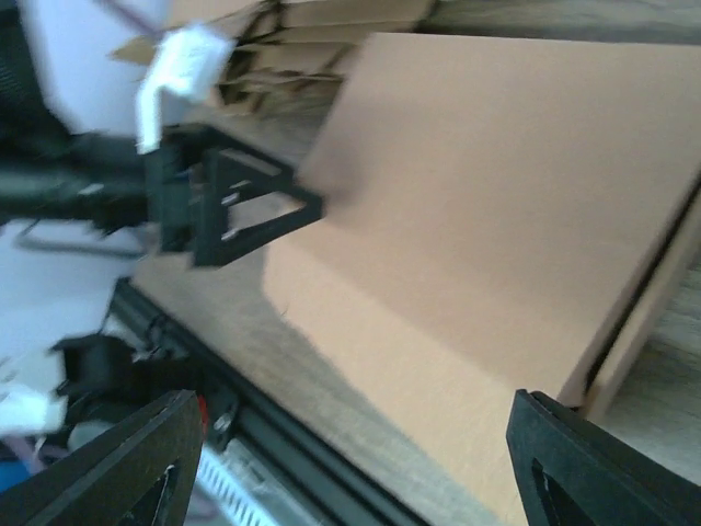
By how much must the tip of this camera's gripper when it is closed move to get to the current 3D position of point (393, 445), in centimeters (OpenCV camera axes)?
(3.4, 11.0, 24.1)

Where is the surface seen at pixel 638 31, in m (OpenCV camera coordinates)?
(0.189, -0.151, 0.275)

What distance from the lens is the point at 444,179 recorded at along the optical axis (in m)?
0.263

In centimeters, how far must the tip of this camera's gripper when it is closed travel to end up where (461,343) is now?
14.5

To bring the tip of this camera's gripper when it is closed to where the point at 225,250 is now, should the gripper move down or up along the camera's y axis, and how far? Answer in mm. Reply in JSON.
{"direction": "up", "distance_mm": 42}

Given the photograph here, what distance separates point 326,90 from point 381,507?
15.75 inches

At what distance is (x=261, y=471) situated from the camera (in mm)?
419

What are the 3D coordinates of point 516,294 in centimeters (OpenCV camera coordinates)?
(8.7, 1.6, 22.0)

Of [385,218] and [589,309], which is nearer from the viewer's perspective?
[589,309]

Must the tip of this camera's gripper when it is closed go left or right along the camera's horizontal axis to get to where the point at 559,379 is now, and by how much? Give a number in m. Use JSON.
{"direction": "right", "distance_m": 0.096}

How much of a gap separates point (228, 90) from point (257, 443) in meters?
0.403

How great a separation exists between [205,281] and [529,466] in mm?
506

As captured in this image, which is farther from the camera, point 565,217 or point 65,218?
point 65,218

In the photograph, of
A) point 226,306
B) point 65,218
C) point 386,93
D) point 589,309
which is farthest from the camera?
point 226,306

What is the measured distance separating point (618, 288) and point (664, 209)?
0.042 metres

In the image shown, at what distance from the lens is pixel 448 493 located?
0.302 m

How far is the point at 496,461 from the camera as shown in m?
0.200

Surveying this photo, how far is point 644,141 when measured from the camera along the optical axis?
8.12 inches

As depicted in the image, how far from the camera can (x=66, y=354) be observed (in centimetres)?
40.5

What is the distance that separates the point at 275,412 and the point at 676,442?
12.65 inches

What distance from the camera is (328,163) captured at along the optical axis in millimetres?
329

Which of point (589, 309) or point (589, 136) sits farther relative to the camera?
point (589, 136)

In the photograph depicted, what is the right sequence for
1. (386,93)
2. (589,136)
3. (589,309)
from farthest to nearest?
(386,93), (589,136), (589,309)

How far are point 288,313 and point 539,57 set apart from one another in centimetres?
23.0

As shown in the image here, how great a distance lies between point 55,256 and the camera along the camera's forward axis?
65.1cm

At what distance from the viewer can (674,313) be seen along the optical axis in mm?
238

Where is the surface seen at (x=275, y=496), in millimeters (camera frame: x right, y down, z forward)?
(-69, 222, 403)
